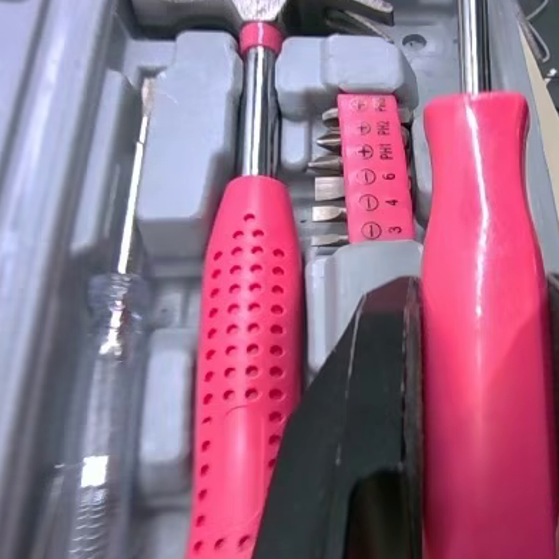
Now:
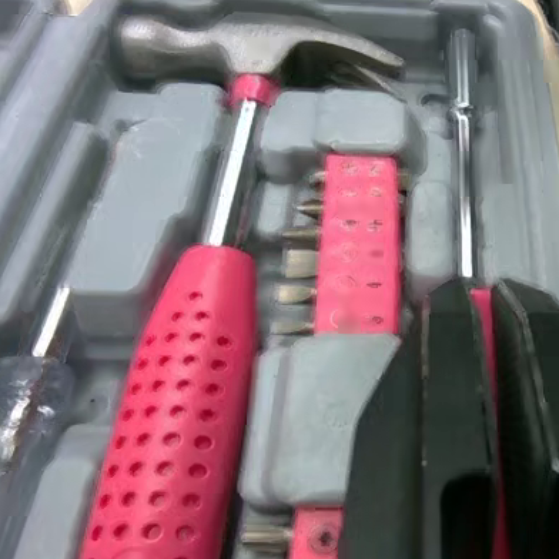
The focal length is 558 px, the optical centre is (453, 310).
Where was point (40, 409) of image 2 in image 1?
[133, 315]
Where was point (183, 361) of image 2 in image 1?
[250, 269]
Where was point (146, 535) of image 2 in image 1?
[247, 397]
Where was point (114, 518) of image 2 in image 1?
[220, 387]
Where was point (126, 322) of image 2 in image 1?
[190, 243]
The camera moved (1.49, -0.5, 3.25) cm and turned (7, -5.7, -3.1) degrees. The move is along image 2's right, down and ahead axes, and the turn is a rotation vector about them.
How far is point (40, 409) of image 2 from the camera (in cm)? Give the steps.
In image 1: (133, 315)
Lens distortion: too large to triangulate
Depth by eye ≈ 10.3 cm
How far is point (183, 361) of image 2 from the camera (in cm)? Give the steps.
In image 1: (250, 269)
Lens distortion: small
Without the rotation = (250, 269) rotated by (-7, 5.7, 3.1) degrees = (312, 328)
Parallax in x = 312 - 183 = 129 px
Pixels from centre = 312 - 453 = -141 px
Depth = (focal length · move right - pixels from centre · move ahead) / parallax = (558 · 1.49 - (-141) · 3.25) / 129 = (831.42 - (-458.25)) / 129 = 1289.67 / 129 = 10.0 cm
